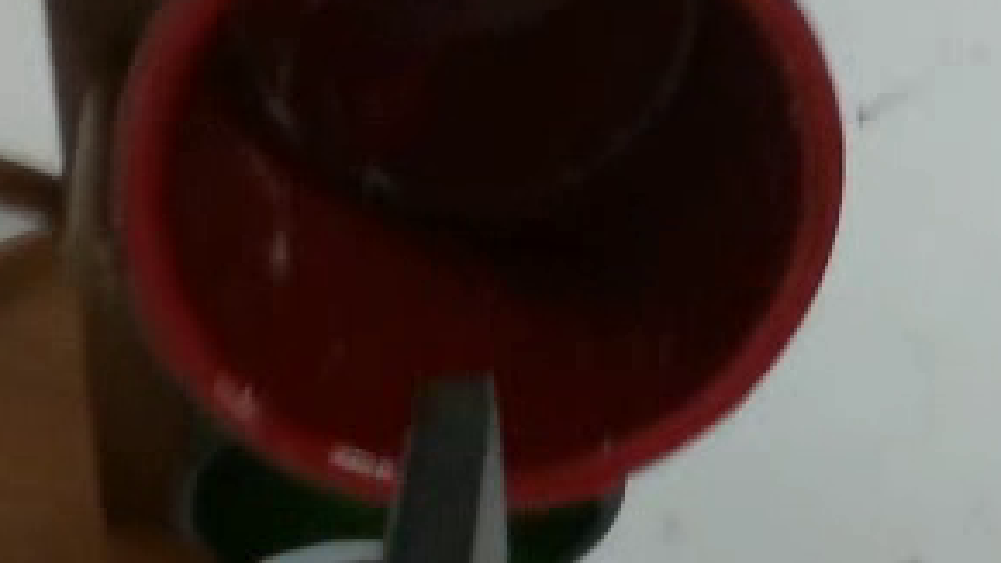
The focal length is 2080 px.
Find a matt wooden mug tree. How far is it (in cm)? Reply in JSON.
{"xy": [8, 443], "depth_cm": 48.6}
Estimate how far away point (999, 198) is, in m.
0.592
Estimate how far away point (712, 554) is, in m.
0.521
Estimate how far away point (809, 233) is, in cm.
28.9
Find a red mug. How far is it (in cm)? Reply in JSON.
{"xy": [478, 105], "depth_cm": 37.9}
